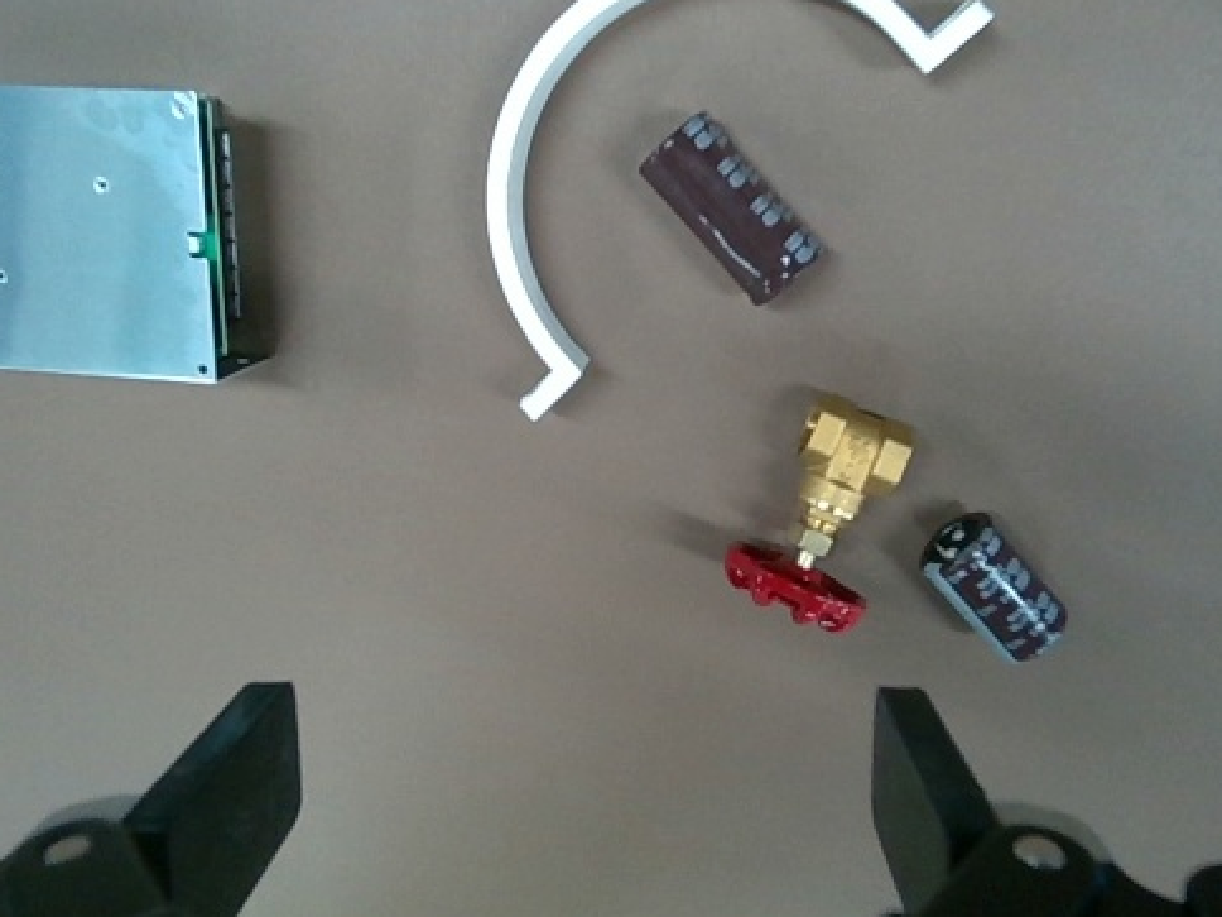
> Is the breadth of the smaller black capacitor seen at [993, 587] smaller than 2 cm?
No
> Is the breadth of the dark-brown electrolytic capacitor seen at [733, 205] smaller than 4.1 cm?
Yes
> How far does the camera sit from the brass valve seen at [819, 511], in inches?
About 13.2 in
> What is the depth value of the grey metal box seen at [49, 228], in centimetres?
About 33.1 cm
